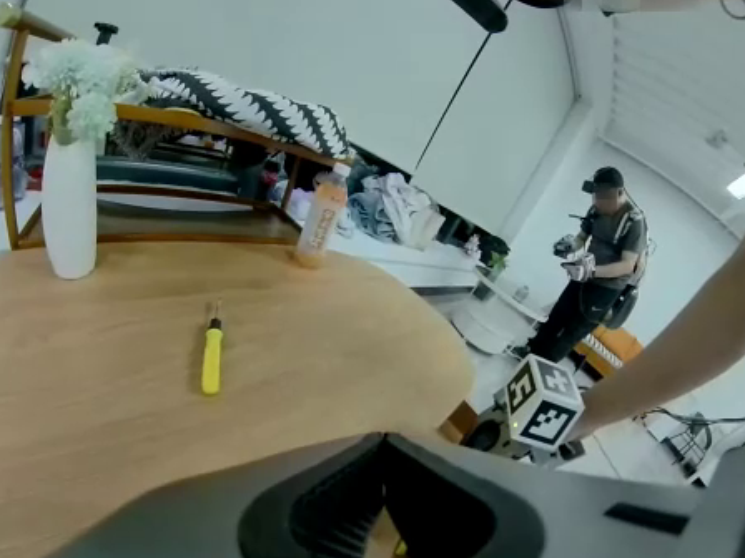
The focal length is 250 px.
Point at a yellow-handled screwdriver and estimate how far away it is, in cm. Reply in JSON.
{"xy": [212, 356], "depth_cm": 23.9}
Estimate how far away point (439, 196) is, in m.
1.64
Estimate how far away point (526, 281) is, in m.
3.44
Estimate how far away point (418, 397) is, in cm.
36.4
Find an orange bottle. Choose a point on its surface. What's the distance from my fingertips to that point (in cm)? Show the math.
Where the fingertips would meet: pixel (402, 429), depth ≈ 11.0 cm
Orange bottle: pixel (330, 196), depth ≈ 44.4 cm
Ahead = object depth - fingertip depth = 44.4 - 11.0 = 33.4 cm
Right of the fingertips ≈ -11.2 cm
Down from the fingertips ≈ -27.4 cm
Distance = √(ahead² + right² + down²) = √(33.4² + (-11.2)² + (-27.4)²) = 44.6 cm
